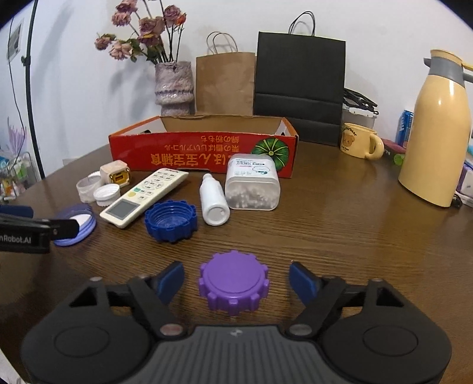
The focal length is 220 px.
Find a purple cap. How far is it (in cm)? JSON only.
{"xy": [233, 281], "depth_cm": 15.2}
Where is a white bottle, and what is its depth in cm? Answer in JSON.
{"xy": [215, 211], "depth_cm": 22.8}
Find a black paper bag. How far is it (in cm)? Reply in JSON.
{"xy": [299, 78], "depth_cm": 51.5}
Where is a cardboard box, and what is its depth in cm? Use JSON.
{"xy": [179, 141], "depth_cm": 33.3}
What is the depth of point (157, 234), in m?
0.200
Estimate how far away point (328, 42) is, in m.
0.434
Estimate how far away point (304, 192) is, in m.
0.316
